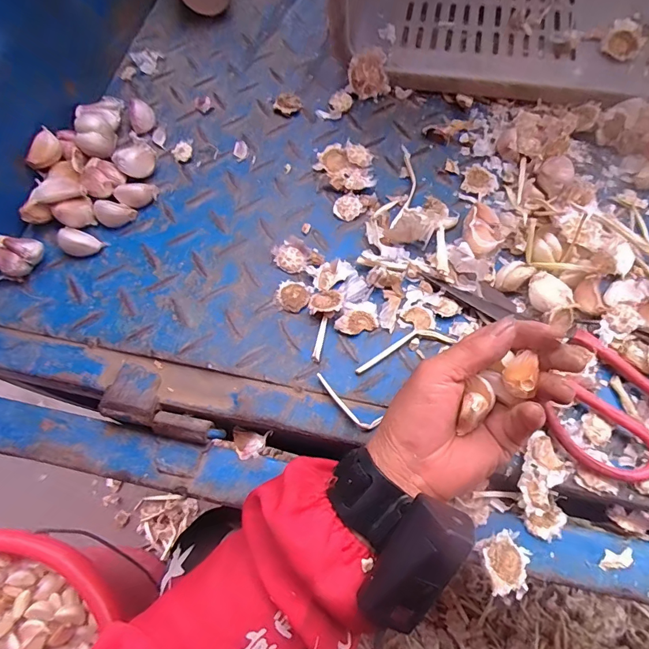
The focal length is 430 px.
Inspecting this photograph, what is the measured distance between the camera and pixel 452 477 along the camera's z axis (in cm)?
23.8

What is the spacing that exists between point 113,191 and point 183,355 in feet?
0.547

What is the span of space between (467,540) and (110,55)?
0.524 meters

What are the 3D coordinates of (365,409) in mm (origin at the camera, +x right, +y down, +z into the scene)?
(30, 62, 299)

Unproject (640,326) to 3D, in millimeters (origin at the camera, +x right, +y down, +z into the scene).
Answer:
(224, 3, 295)

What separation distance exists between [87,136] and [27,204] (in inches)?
3.14

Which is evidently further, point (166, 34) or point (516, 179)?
point (166, 34)

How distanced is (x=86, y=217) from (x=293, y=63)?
252 millimetres

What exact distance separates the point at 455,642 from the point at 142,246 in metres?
0.652

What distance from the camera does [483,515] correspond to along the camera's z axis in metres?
0.278

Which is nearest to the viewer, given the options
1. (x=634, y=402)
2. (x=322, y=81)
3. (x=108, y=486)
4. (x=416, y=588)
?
(x=416, y=588)

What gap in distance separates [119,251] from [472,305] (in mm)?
291

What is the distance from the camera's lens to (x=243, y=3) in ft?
1.634

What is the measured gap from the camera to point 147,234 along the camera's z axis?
14.82 inches

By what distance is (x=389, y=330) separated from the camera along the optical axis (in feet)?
1.047

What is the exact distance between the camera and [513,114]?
1.324ft

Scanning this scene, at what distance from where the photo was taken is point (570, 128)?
0.382 metres

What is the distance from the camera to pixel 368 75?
41.3 centimetres

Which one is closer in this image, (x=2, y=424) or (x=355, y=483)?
(x=355, y=483)

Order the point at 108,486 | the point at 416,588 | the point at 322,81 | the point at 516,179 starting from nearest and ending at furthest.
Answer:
the point at 416,588
the point at 516,179
the point at 322,81
the point at 108,486

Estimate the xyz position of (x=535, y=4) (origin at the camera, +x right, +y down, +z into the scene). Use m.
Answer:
(0.206, -0.308, 0.433)

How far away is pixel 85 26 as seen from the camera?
41.5cm

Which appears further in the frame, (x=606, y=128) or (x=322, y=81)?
(x=322, y=81)
